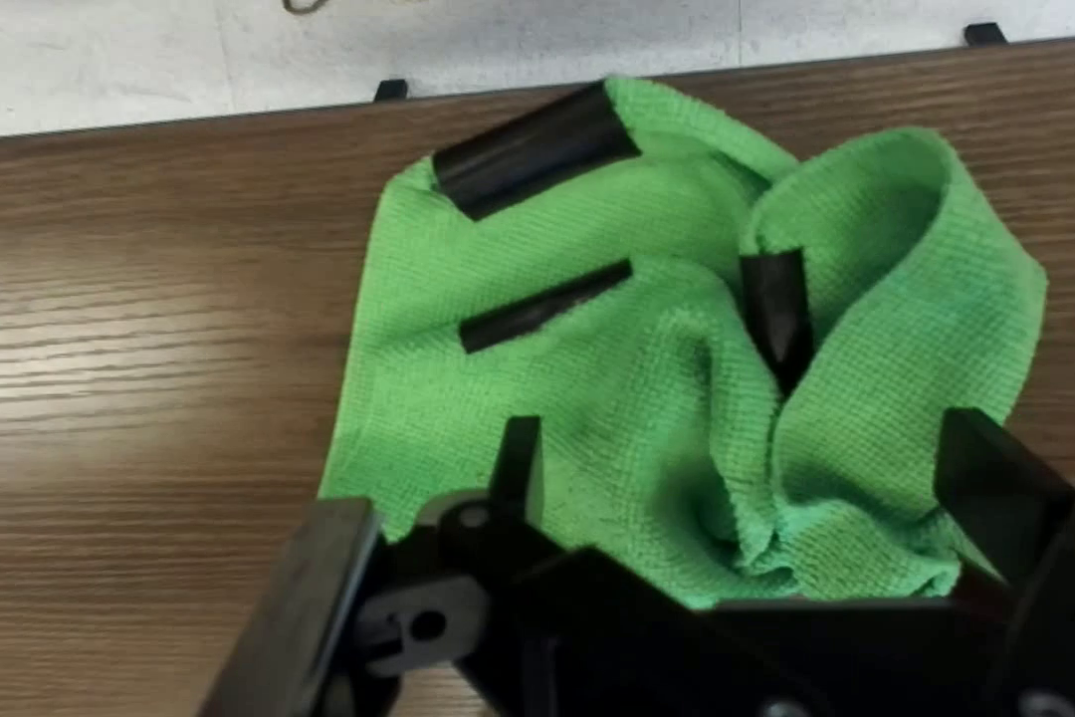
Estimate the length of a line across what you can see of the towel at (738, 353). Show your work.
Physical size ≈ 18.3 cm
Opposite edges: (361, 279), (1011, 408)
Size in pixels = √((1011 - 361)² + (408 - 279)²) = 663 px
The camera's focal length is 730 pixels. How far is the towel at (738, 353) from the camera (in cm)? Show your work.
Distance = focal length × physical size / size in pixels = 730 × 18.3 / 663 = 20.1 cm
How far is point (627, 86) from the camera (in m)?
0.190
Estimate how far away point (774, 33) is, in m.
0.793
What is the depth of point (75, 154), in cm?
22.1
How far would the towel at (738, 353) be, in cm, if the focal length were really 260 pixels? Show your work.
Distance = focal length × physical size / size in pixels = 260 × 18.3 / 663 = 7.2 cm
